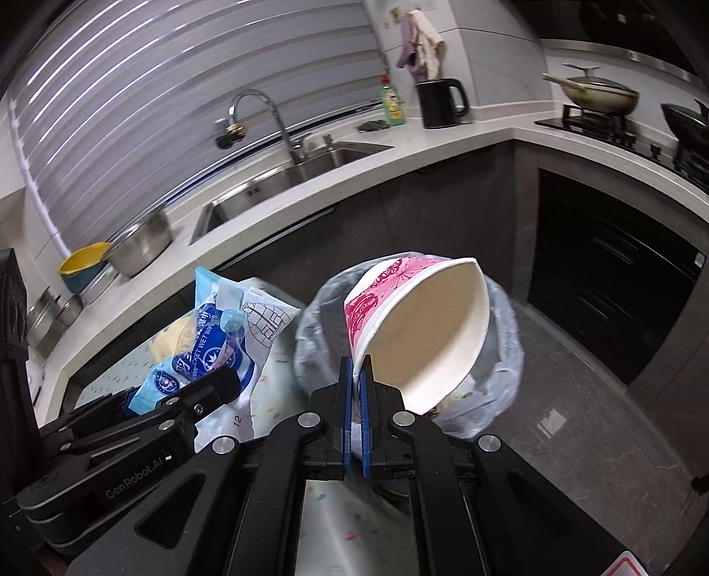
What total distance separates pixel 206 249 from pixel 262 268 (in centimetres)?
13.1

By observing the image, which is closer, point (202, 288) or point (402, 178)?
point (202, 288)

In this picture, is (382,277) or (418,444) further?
(382,277)

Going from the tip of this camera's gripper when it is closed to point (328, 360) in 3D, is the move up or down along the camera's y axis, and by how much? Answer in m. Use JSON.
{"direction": "down", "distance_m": 0.040}

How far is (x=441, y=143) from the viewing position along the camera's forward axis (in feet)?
1.884

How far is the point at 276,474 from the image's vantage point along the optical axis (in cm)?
5.6

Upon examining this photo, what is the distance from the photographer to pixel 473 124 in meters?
0.700

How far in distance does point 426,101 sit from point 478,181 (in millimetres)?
311

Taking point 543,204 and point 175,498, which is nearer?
point 175,498

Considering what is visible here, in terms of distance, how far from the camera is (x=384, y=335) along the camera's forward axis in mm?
175

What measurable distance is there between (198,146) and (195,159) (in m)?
0.055

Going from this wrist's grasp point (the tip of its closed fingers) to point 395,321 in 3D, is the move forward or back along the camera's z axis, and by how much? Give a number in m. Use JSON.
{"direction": "forward", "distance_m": 0.046}

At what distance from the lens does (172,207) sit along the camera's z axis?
87.0 centimetres

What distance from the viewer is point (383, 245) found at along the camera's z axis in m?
0.672

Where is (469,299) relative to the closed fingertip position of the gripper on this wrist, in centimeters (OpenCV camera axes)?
(6.5, -3.6, 2.1)

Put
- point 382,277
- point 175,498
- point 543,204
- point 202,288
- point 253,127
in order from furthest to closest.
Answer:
point 253,127 → point 543,204 → point 202,288 → point 382,277 → point 175,498

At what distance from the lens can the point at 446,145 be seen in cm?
57.4

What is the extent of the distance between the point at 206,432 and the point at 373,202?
567mm

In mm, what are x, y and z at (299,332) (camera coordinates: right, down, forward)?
(-67, 42, 320)

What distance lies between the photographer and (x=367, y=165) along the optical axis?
567 mm

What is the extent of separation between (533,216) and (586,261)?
0.789 feet

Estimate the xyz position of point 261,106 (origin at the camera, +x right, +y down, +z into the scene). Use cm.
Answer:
(-37.2, -75.0, 83.7)

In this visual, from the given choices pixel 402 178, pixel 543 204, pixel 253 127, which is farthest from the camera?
pixel 253 127

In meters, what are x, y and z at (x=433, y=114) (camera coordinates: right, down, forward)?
(0.242, -0.575, 0.702)

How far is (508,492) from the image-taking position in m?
0.047

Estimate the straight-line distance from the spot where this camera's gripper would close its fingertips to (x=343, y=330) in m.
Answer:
0.265

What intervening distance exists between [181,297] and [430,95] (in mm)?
887
